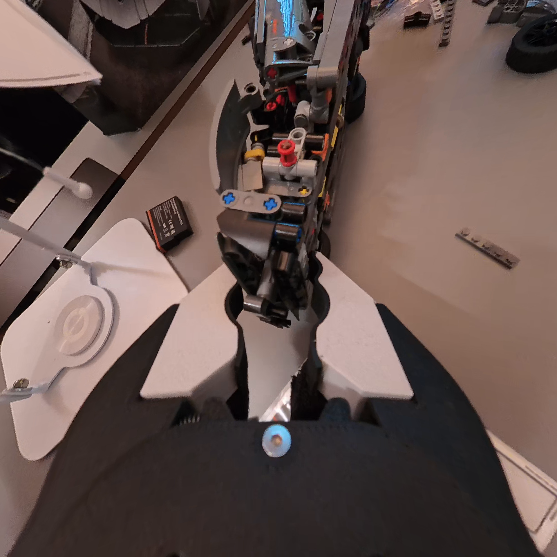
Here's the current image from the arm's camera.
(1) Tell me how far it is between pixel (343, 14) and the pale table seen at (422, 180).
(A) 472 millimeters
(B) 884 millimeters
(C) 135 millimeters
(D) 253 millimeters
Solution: C
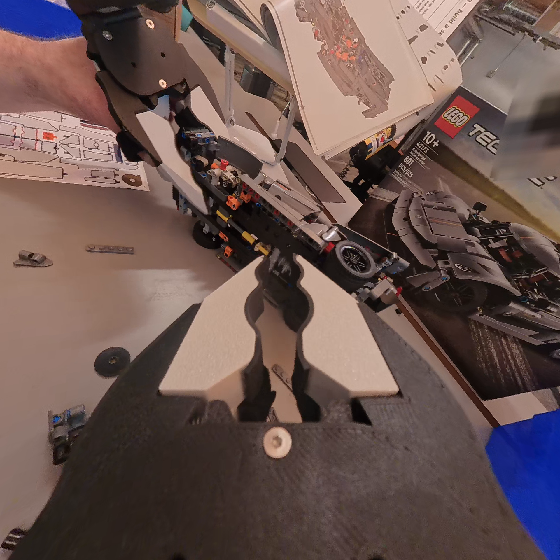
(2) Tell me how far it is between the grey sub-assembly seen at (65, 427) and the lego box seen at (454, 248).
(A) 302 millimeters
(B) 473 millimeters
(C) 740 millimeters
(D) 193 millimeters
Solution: B
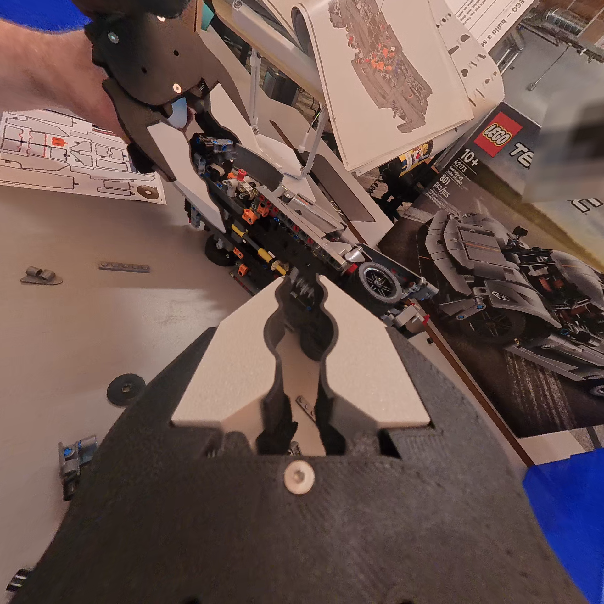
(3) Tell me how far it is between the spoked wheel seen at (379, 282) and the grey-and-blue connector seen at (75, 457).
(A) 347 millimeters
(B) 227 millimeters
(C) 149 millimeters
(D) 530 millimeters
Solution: B
